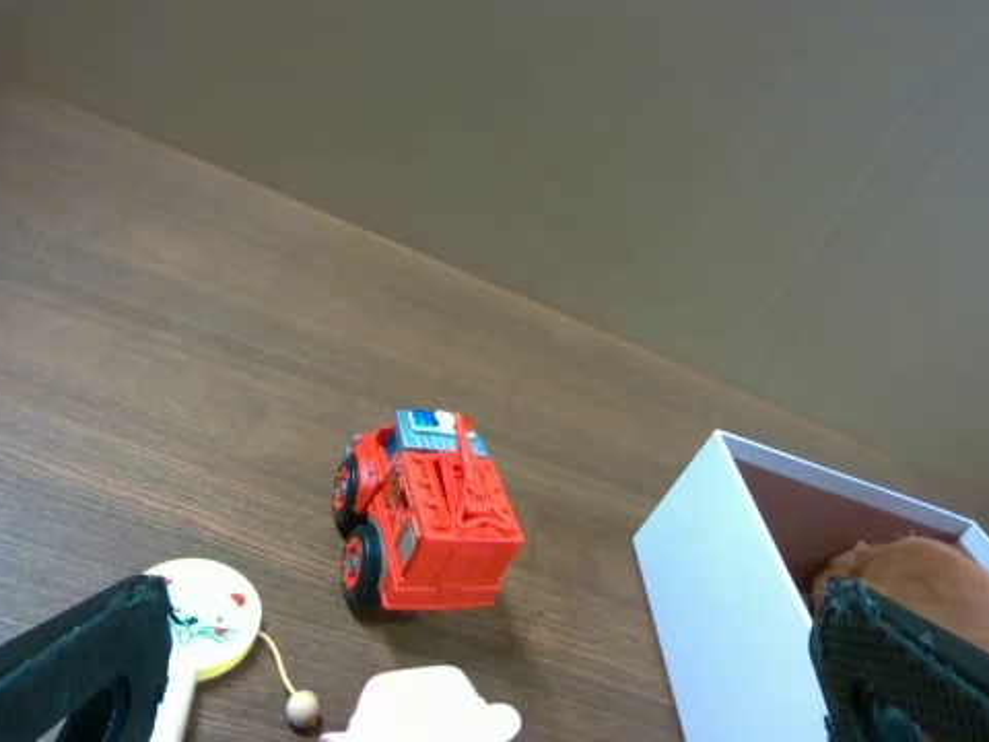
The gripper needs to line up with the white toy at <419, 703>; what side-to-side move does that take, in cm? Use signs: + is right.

-2.5

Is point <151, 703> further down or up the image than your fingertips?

Down.

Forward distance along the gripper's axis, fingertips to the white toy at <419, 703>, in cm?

7.9

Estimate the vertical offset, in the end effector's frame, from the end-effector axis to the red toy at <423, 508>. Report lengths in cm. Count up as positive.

-8.9

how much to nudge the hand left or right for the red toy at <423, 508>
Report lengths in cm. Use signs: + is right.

-2.8

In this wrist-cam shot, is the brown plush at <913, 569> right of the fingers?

Yes.

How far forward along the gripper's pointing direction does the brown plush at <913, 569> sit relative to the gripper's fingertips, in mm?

204

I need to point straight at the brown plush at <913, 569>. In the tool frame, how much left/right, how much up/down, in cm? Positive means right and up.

22.4, -18.0

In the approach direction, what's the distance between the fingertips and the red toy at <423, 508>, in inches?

5.5

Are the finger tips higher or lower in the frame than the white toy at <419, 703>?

Higher.

